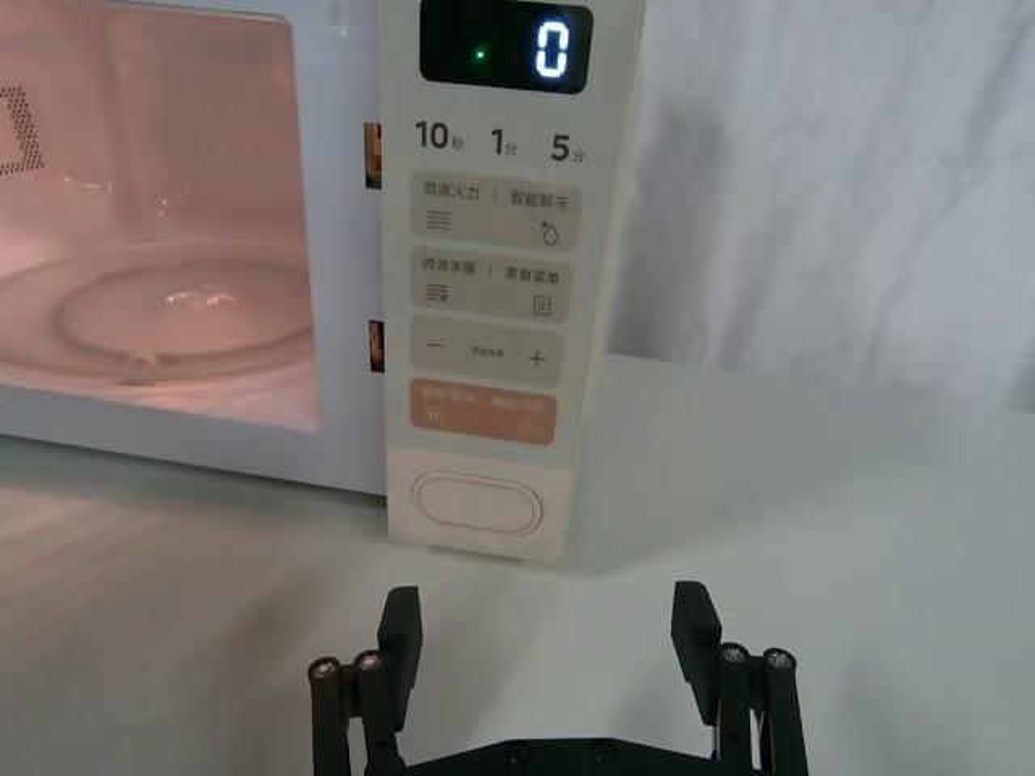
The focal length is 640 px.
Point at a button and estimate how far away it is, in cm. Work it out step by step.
Pixel: (474, 506)
Endpoints: (411, 493), (542, 513)
Apparent size = sqrt((542 - 411)**2 + (513 - 493)**2) = 133 px
Real size ~ 5.8 cm
Distance = focal length * real size / apparent size = 640 * 5.8 / 133 = 27.9 cm
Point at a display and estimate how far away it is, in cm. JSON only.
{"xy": [550, 49], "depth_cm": 19.3}
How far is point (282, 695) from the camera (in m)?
0.23
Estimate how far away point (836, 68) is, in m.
0.49
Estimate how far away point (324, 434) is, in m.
0.30
